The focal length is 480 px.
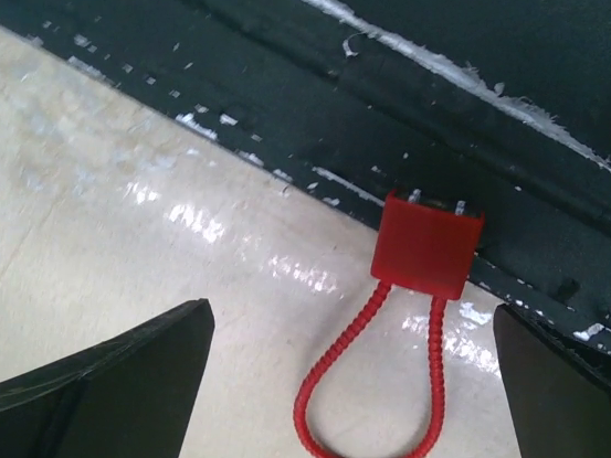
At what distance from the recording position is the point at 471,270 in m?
0.172

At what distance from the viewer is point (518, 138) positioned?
6.00 inches

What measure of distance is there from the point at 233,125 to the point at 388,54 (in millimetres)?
62

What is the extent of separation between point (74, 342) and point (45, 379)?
6.27 inches

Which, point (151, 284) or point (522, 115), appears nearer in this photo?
point (522, 115)

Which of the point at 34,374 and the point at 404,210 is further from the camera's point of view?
the point at 404,210

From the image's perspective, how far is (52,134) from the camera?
0.209 meters

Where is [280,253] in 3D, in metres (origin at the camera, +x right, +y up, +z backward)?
(-0.010, -0.010, -0.196)

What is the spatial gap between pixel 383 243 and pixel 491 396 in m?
0.088

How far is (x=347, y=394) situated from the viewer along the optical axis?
207 mm

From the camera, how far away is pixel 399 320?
0.623 feet

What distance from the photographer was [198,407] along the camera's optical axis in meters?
0.231

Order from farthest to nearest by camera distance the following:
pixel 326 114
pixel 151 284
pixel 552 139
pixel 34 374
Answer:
1. pixel 151 284
2. pixel 326 114
3. pixel 552 139
4. pixel 34 374

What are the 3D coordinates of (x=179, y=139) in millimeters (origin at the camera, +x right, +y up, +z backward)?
(-48, 35, -194)

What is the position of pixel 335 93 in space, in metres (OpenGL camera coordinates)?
(0.011, 0.047, -0.167)

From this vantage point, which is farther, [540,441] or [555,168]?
[555,168]

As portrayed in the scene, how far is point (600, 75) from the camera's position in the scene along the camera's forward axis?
0.138 m

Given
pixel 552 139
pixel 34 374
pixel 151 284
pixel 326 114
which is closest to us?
pixel 34 374

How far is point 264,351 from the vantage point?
0.212 metres

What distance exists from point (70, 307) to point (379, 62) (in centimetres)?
17.7

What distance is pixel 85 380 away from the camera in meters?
0.091

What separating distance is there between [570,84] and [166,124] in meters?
0.147

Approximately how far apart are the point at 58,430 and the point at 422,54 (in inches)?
5.47
